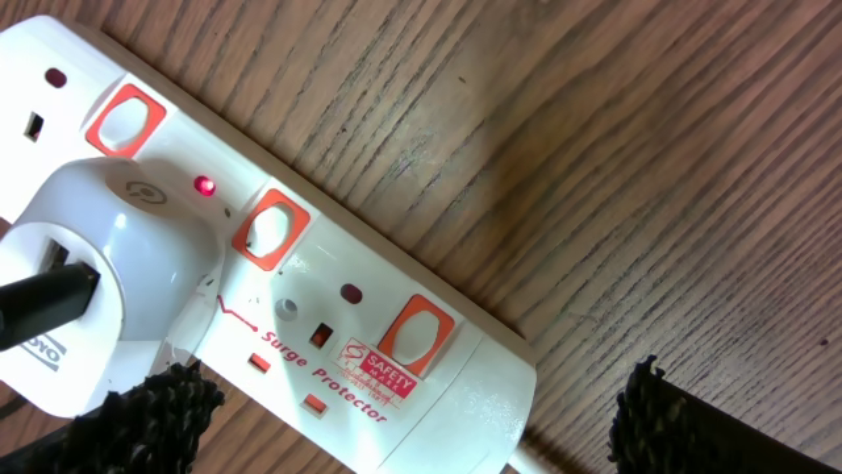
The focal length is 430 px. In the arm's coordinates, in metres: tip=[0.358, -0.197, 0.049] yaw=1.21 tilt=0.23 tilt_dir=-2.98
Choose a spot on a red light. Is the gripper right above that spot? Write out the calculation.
Red light: pixel (205, 186)
Where the gripper would land: (431, 324)
Error right in the picture ≈ -0.069 m
Error up in the picture ≈ 0.040 m
Picture right, in the arm's axes = (cos(yaw), sin(yaw)) = (cos(1.21), sin(1.21)) = (0.353, 0.936)
Picture up, in the arm's axes = (-sin(yaw), cos(yaw)) = (-0.936, 0.353)
Move = error right * picture right + error up * picture up = -0.069 * (0.353, 0.936) + 0.040 * (-0.936, 0.353) = (-0.062, -0.050) m
Goal = tip + move = (0.358, -0.197) + (-0.062, -0.050) = (0.296, -0.247) m
Length of the move = sqrt((-0.062)^2 + (-0.050)^2) = 0.080 m
Lined up (within 0.02 m)? 0.080 >= 0.02, so no
